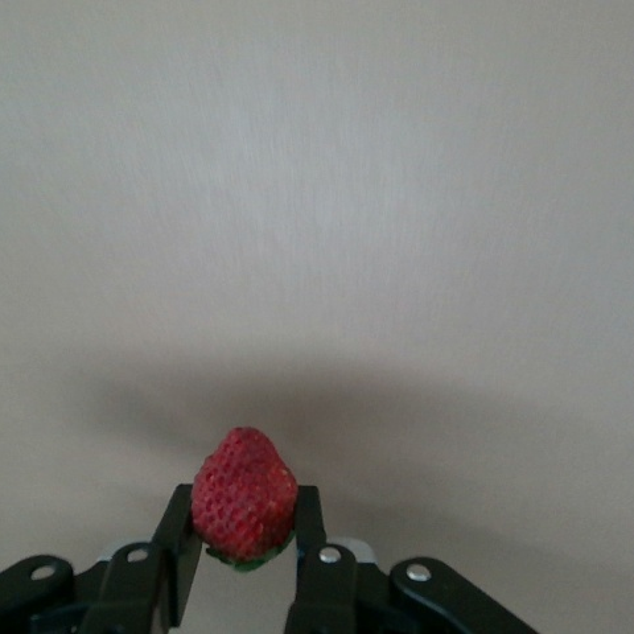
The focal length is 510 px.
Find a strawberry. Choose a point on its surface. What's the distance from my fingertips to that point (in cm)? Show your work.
Where the fingertips would meet: pixel (245, 516), depth ~ 16.4 cm
Strawberry: pixel (245, 488), depth ~ 13.9 cm
Forward = object depth - fingertip depth = 13.9 - 16.4 = -2.5 cm
Right of the fingertips ~ 0.2 cm
Down from the fingertips ~ -1.7 cm
Total distance = sqrt(forward**2 + right**2 + down**2) = sqrt((-2.5)**2 + 0.2**2 + (-1.7)**2) = 3.0 cm
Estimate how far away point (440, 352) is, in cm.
18.9
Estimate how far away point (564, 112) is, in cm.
18.2
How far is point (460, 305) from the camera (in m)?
0.188
